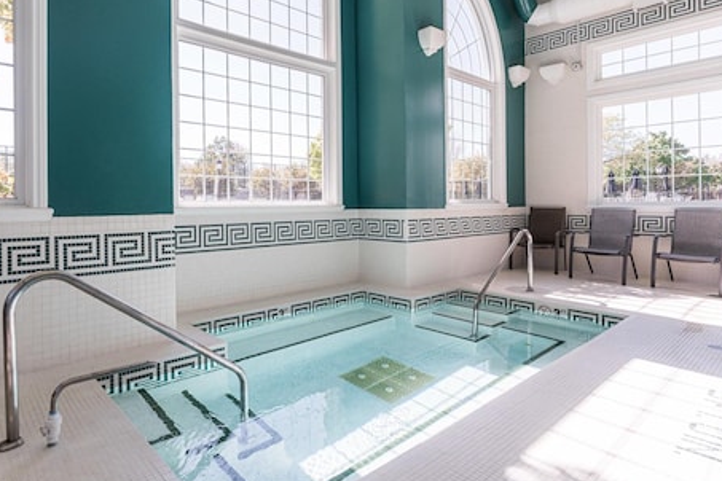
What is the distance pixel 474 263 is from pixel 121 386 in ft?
14.1

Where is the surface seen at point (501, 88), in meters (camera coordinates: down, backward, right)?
(-2.01, -6.07, 1.81)

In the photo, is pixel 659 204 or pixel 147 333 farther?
pixel 659 204

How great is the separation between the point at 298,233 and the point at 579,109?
3989mm

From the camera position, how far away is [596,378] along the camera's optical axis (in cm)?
270

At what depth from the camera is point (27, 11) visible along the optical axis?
2287 millimetres

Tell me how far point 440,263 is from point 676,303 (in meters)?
2.08

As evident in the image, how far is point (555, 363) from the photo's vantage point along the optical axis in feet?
9.50

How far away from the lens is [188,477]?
6.08 ft

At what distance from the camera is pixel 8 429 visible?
5.59 ft

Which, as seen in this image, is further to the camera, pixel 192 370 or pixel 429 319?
pixel 429 319

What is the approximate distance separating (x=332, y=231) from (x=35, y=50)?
10.4 feet

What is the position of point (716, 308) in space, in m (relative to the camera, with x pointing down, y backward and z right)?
(0.53, -4.19, 2.90)

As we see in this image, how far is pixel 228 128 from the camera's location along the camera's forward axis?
4.00m

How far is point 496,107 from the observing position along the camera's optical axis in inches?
241

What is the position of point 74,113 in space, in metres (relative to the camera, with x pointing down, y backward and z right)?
(-0.75, -2.48, -1.71)

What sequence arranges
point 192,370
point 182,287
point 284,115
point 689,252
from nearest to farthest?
1. point 192,370
2. point 182,287
3. point 284,115
4. point 689,252

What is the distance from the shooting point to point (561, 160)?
20.4 ft

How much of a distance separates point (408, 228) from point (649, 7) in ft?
12.5

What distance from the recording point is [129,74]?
8.79ft

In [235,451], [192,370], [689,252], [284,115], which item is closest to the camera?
[235,451]

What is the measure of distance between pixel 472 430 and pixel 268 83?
3.50 metres

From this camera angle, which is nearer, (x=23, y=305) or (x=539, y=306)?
(x=23, y=305)
